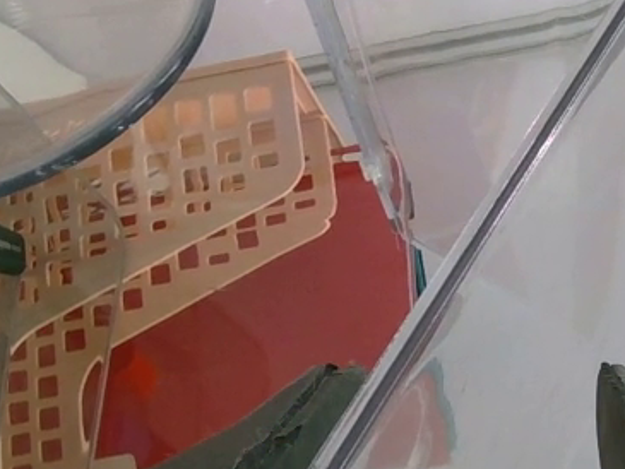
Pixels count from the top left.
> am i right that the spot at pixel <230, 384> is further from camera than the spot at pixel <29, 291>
Yes
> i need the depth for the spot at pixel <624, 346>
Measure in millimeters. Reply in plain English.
It's 706 millimetres away.
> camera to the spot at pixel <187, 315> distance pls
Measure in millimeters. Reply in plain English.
That's 544 millimetres.
